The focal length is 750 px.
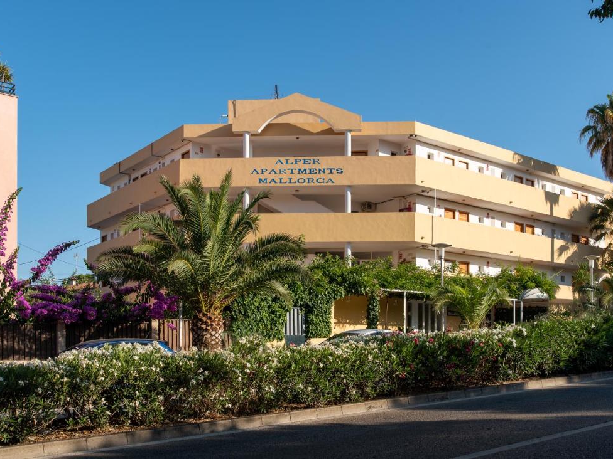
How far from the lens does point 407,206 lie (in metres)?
39.0

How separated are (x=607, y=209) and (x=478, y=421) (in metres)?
39.4

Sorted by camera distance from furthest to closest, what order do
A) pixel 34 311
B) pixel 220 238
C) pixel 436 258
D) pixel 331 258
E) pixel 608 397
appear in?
1. pixel 436 258
2. pixel 331 258
3. pixel 34 311
4. pixel 220 238
5. pixel 608 397

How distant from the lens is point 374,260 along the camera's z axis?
113 ft

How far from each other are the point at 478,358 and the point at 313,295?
1533cm

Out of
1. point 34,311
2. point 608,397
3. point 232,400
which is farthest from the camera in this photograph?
point 34,311

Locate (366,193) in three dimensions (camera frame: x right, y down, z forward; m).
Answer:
(3.15, -1.89, 39.16)

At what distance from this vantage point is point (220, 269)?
19.4 metres

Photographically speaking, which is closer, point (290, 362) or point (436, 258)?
point (290, 362)

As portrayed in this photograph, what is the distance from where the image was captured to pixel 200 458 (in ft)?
29.6

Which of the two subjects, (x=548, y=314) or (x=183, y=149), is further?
(x=183, y=149)

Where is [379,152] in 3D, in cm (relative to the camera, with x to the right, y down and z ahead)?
(379, -403, 3907)

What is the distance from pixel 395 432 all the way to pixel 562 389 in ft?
25.4

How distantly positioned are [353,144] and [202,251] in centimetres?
2166

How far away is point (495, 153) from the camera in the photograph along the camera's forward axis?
42.5m

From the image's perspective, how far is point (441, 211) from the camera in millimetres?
40081

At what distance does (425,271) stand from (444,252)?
15.0 feet

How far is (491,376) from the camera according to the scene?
1735cm

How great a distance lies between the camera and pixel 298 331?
31140mm

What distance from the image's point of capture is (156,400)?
1114cm

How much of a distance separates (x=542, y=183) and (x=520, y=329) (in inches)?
1194

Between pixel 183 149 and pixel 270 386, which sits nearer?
pixel 270 386

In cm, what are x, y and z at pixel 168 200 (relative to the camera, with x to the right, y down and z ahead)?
(-752, -159, 4070)
